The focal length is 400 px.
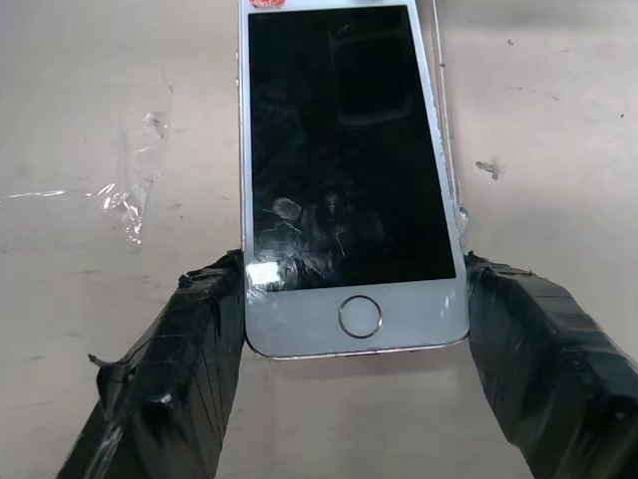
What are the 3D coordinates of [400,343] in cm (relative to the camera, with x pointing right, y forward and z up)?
(1.9, 9.2, -2.4)

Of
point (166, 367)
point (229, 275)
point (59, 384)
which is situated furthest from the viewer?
point (59, 384)

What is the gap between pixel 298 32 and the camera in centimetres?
11.6

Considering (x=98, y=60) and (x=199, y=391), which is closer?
(x=199, y=391)

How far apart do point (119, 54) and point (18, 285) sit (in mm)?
82

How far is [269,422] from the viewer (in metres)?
0.10

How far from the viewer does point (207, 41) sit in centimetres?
13.5

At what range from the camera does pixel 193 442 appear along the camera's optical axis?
0.06m

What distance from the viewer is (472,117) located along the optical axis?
0.438 feet

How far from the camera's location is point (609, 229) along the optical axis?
0.12 m

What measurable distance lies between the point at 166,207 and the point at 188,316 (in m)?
0.06

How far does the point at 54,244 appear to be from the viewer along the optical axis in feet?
0.39

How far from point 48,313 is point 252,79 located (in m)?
0.09

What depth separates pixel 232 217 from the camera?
0.12 meters

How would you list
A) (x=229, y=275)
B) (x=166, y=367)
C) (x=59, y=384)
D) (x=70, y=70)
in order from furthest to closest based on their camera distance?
(x=70, y=70) → (x=59, y=384) → (x=229, y=275) → (x=166, y=367)

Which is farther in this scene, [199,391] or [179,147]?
[179,147]

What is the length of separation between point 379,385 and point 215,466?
0.167 feet

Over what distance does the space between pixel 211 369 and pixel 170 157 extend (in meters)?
0.08

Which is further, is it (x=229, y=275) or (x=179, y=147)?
(x=179, y=147)

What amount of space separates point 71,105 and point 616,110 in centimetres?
18.5

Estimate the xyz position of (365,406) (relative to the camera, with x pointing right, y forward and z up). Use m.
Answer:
(0.013, 0.107, -0.045)

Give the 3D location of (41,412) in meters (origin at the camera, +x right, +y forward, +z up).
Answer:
(-0.075, 0.105, -0.047)

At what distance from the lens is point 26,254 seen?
0.12 metres
